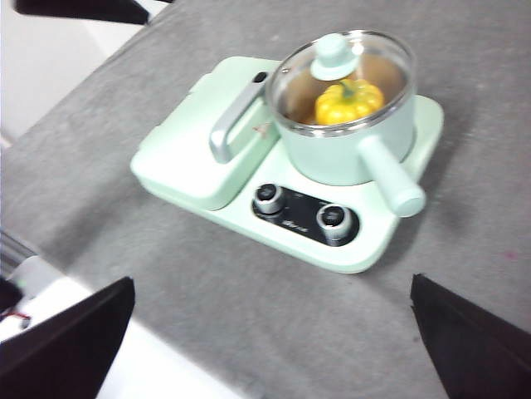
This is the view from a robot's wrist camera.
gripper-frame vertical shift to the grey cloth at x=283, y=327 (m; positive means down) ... 0.204
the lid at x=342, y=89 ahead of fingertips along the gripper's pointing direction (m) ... 0.351
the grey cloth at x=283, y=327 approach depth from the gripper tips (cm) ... 22.2
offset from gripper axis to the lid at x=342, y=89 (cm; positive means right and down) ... (8.2, -3.2)
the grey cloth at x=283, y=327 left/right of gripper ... right
